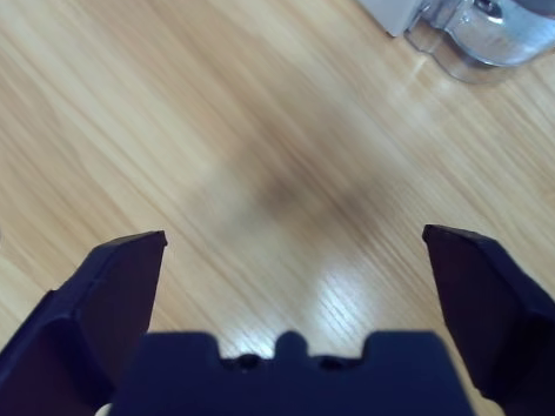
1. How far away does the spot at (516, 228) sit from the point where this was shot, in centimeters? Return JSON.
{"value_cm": 21.7}
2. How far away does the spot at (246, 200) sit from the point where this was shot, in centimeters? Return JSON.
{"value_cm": 22.9}
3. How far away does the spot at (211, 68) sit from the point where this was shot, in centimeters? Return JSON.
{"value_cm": 23.6}
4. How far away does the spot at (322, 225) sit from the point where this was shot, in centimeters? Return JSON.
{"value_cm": 22.5}
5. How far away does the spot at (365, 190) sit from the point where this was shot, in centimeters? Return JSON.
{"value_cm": 22.5}
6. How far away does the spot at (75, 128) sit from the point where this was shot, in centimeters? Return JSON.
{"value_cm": 23.9}
